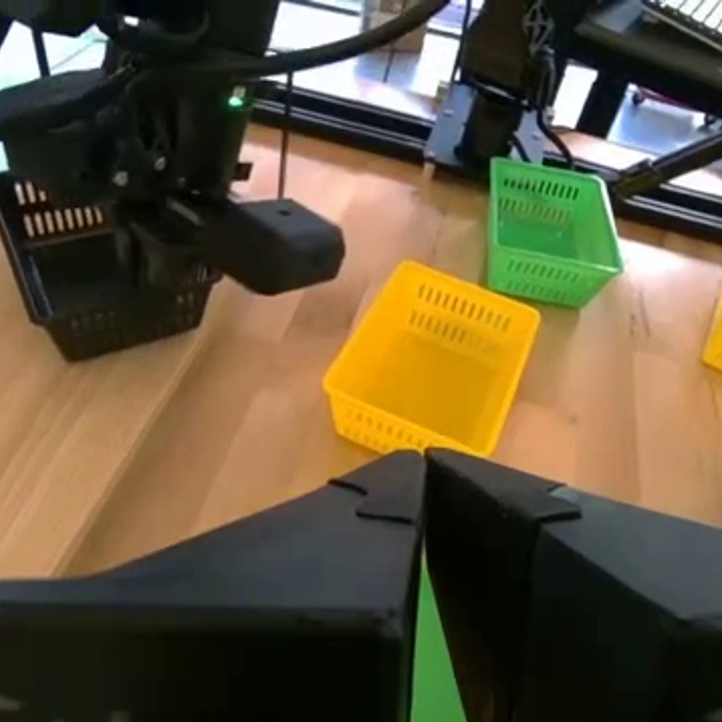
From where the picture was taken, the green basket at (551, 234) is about 69 centimetres away.
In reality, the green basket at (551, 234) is 12 centimetres wide.
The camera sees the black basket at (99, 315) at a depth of 40 centimetres.
